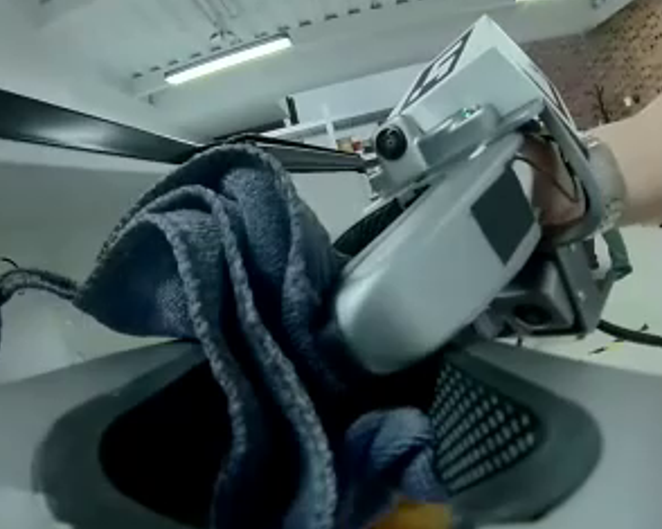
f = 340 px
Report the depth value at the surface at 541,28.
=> 304 cm.
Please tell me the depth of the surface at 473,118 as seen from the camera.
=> The camera is 13 cm from the surface at 473,118.
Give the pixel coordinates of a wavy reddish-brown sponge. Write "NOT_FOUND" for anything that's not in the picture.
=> NOT_FOUND
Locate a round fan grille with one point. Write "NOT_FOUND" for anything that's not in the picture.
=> NOT_FOUND
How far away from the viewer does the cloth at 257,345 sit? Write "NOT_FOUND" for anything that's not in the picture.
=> 8 cm.
